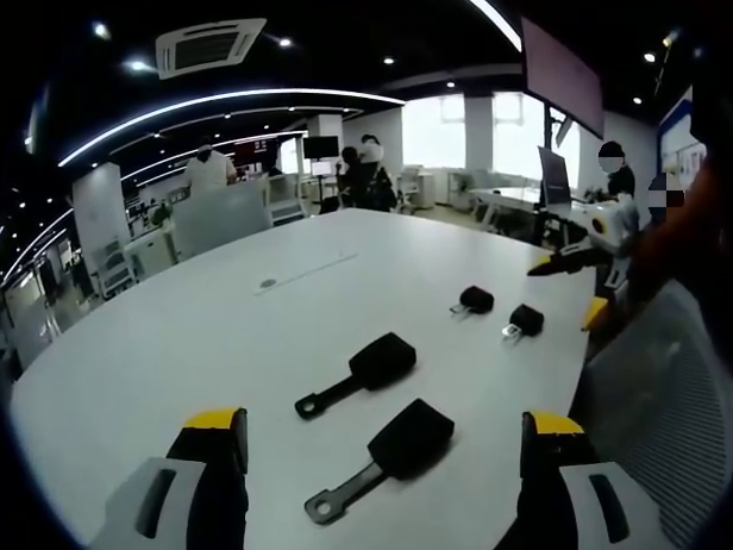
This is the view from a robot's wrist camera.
- I want to know how far the spot at (551, 295) is from the spot at (502, 429). [centimeters]
- ~33.6 centimetres
- distance from camera to the spot at (406, 94)? [centimeters]
- ~450.7 centimetres
- Is the spot at (502, 429) less than 30 centimetres out from the lens? Reply YES or NO.
- YES
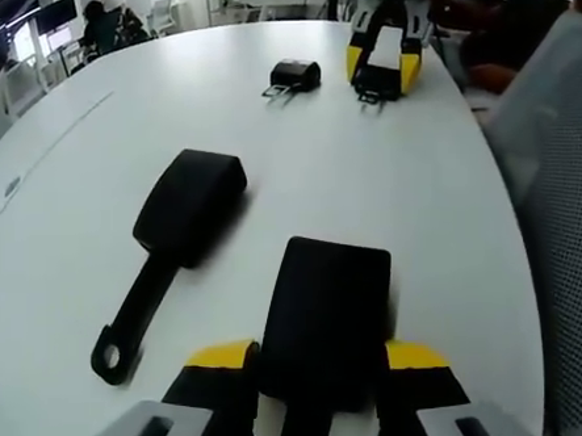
- I want to know how far the spot at (89, 71) is from the spot at (321, 279). [centimeters]
- ~82.2 centimetres
- distance from camera to the spot at (300, 54)? [centimeters]
- ~36.0 centimetres
- Is the spot at (321, 279) less than 20 centimetres out from the lens? Reply YES or NO.
- YES
